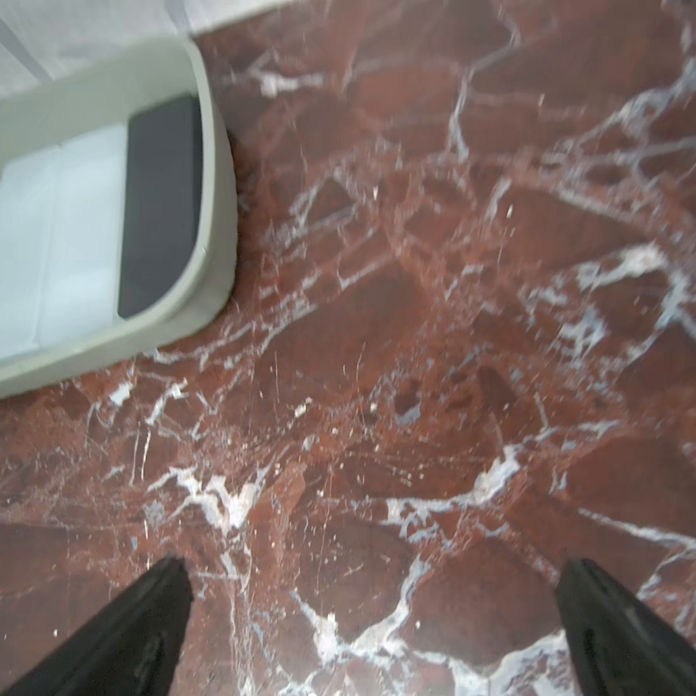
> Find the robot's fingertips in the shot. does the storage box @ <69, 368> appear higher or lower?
higher
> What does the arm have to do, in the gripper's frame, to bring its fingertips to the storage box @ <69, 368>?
22.7 centimetres to the left, 5.2 centimetres down and 18.8 centimetres forward
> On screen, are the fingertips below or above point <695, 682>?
above
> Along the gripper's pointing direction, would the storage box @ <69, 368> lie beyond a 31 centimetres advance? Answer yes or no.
no
